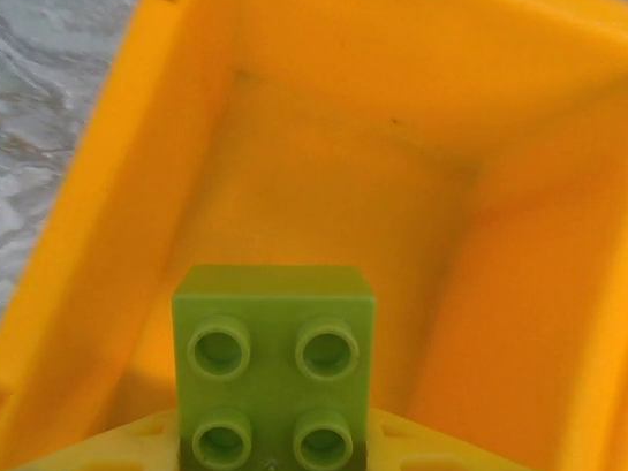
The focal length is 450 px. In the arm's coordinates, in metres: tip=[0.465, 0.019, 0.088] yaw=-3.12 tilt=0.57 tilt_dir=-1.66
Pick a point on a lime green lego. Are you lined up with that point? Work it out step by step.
Lime green lego: pixel (273, 340)
Spot straight below the gripper: (271, 436)
Error right in the image ≈ -0.002 m
Error up in the image ≈ 0.021 m
Image right, in the arm's axes = (cos(yaw), sin(yaw)) = (cos(-3.12), sin(-3.12)) = (-1.000, -0.022)
Image up, in the arm's axes = (-sin(yaw), cos(yaw)) = (0.022, -1.000)
Move = error right * image right + error up * image up = -0.002 * (-1.000, -0.022) + 0.021 * (0.022, -1.000) = (0.002, -0.021) m
New position = tip + move = (0.465, 0.019) + (0.002, -0.021) = (0.467, -0.002) m
Distance to move = sqrt(0.002^2 + (-0.021)^2) = 0.021 m
Lined up (within 0.02 m)? 0.021 >= 0.02, so no
